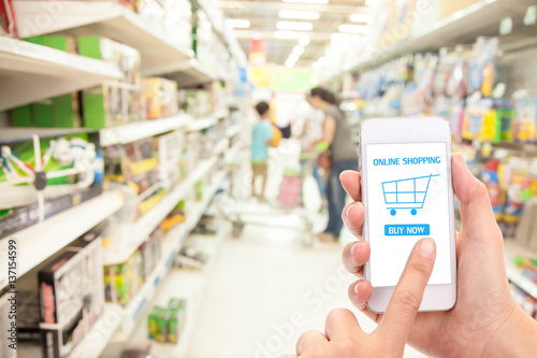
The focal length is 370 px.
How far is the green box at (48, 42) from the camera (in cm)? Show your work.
Edge pixels: (24, 38), (77, 51)
Physical span ≈ 14.1 cm
Span in pixels = √((77 − 24)² + (51 − 38)²) = 55 px
Depth = focal length × physical span ÷ span in pixels = 370 × 14.1 ÷ 55 = 94.9 cm
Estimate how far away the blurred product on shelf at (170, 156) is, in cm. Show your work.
Edge pixels: (170, 132), (170, 190)
Physical span ≈ 29.7 cm
Span in pixels = 190 − 132 = 58 px
Depth = focal length × physical span ÷ span in pixels = 370 × 29.7 ÷ 58 = 189.5 cm
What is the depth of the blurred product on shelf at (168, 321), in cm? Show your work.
Edge pixels: (172, 298), (172, 343)
Physical span ≈ 21.4 cm
Span in pixels = 343 − 298 = 45 px
Depth = focal length × physical span ÷ span in pixels = 370 × 21.4 ÷ 45 = 176.0 cm
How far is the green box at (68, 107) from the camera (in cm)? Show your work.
Edge pixels: (66, 94), (66, 127)
Physical span ≈ 10.0 cm
Span in pixels = 127 − 94 = 33 px
Depth = focal length × physical span ÷ span in pixels = 370 × 10.0 ÷ 33 = 112.1 cm
